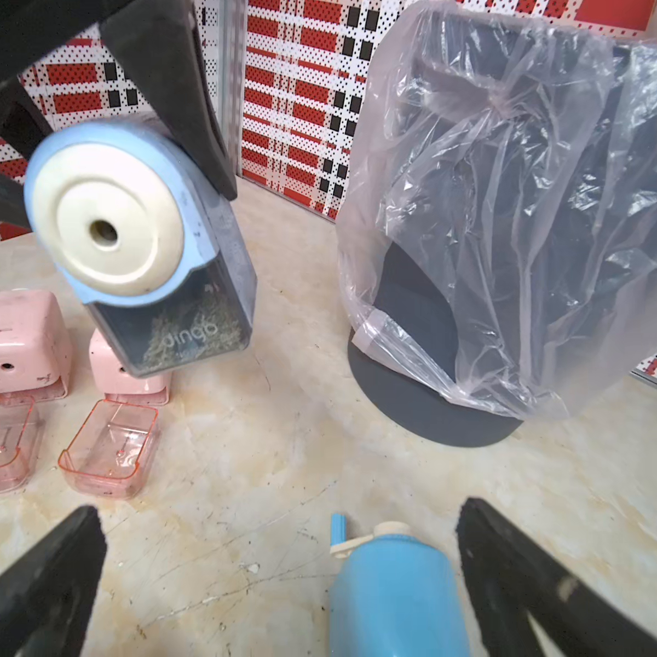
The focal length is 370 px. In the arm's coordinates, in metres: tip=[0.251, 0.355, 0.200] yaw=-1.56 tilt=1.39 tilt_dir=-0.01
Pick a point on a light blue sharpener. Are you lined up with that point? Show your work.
Light blue sharpener: at (396, 591)
Going straight down, the gripper lands: below the picture
Gap right in the picture ~ 0.071 m
Gap up in the picture ~ 0.026 m
Picture right, in the arm's axes = (cos(yaw), sin(yaw)) = (cos(-1.56), sin(-1.56)) = (0.011, -1.000)
Picture up, in the arm's axes = (-sin(yaw), cos(yaw)) = (1.000, 0.011)
Move = gap right * picture right + gap up * picture up = 0.071 * (0.011, -1.000) + 0.026 * (1.000, 0.011) = (0.027, -0.071) m
New position = tip + move = (0.251, 0.355) + (0.027, -0.071) = (0.278, 0.284) m
Distance to move = sqrt(0.027**2 + (-0.071)**2) = 0.076 m
Lined up (within 0.02 m)? 0.076 >= 0.02, so no
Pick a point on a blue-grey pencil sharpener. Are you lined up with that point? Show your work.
Blue-grey pencil sharpener: at (140, 239)
Going straight down, the gripper lands: below the picture
Gap right in the picture ~ -0.049 m
Gap up in the picture ~ 0.062 m
Picture right, in the arm's axes = (cos(yaw), sin(yaw)) = (cos(-1.56), sin(-1.56)) = (0.011, -1.000)
Picture up, in the arm's axes = (-sin(yaw), cos(yaw)) = (1.000, 0.011)
Move = gap right * picture right + gap up * picture up = -0.049 * (0.011, -1.000) + 0.062 * (1.000, 0.011) = (0.061, 0.050) m
New position = tip + move = (0.251, 0.355) + (0.061, 0.050) = (0.312, 0.405) m
Distance to move = sqrt(0.061**2 + 0.050**2) = 0.079 m
Lined up (within 0.02 m)? 0.079 >= 0.02, so no
